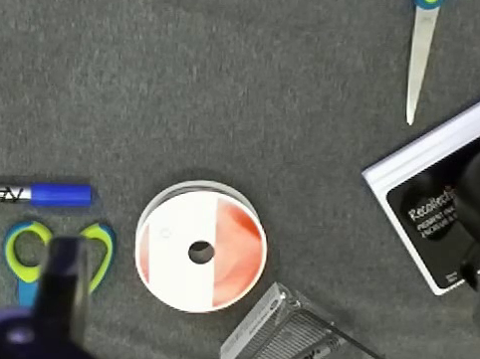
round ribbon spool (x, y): (224, 251)
